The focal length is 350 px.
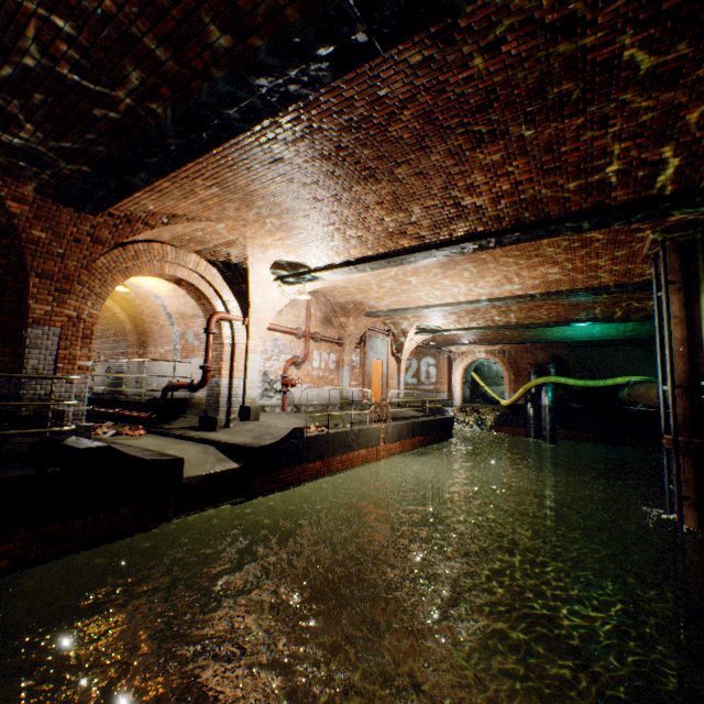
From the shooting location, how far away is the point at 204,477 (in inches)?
279

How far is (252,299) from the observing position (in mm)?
10203

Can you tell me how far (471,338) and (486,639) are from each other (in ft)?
48.5

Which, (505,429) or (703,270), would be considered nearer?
(703,270)

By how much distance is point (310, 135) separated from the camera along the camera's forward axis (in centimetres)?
470

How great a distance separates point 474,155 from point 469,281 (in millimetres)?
5908

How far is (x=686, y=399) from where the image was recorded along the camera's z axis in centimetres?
699

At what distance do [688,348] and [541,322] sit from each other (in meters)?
8.37

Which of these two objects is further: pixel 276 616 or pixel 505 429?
pixel 505 429

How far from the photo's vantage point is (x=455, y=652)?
9.01 meters

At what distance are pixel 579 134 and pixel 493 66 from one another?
1878mm

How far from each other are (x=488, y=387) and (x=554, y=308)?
22601 mm

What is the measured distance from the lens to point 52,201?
603cm

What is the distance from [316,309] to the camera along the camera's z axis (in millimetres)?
13578

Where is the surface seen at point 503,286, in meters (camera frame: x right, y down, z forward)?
(4.66, -2.01, 10.84)

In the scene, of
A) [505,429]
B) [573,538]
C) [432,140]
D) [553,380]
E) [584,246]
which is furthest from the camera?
[505,429]

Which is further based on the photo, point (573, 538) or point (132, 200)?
point (573, 538)

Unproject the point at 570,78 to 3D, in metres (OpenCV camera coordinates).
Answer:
(2.41, -3.02, 3.89)

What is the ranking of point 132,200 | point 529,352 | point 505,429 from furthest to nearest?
point 529,352, point 505,429, point 132,200

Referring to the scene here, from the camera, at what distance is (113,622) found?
5562mm

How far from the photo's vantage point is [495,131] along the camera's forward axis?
473 cm

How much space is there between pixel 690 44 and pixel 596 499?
72.2 ft

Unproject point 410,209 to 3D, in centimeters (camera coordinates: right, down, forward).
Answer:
(111, -269, 665)
